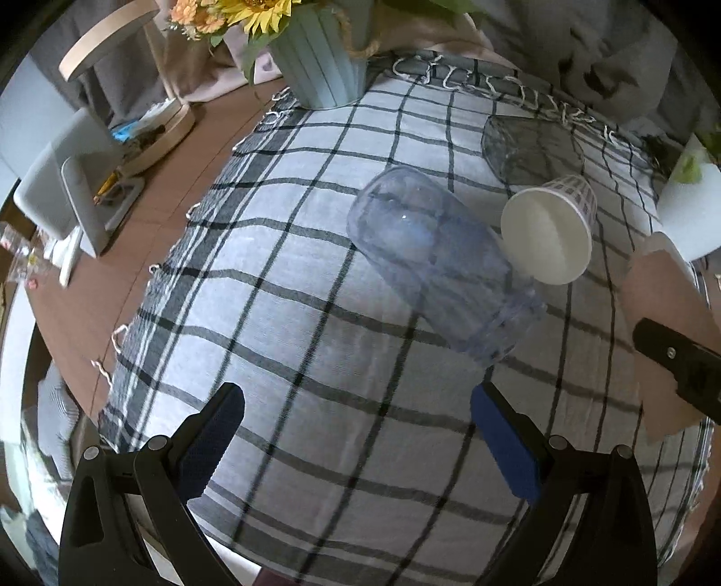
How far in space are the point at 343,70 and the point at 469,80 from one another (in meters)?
0.20

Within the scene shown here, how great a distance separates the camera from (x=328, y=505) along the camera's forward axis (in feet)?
0.48

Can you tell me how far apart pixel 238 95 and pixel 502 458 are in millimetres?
611

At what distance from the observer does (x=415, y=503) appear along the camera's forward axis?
0.14 meters

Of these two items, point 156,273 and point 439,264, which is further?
point 156,273

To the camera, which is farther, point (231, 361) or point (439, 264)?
point (231, 361)

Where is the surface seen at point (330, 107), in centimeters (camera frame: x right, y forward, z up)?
(-3.6, 29.5, 26.1)

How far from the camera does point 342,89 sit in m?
0.27

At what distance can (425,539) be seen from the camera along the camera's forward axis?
0.428 ft

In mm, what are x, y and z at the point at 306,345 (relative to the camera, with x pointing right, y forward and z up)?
(-35, 188, -27)

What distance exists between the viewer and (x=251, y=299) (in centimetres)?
20.5

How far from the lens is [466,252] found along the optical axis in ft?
0.43

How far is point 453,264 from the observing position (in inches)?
5.23

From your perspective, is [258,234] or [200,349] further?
[258,234]

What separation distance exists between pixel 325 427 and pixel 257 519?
0.09 m

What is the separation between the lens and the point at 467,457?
0.15 m

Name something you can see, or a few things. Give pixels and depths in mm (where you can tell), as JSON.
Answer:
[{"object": "checked cloth", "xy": [289, 316], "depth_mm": 197}, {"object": "paper cup", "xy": [548, 235], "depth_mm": 154}, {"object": "clear plastic tumbler", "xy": [444, 271]}]

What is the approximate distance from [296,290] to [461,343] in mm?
123
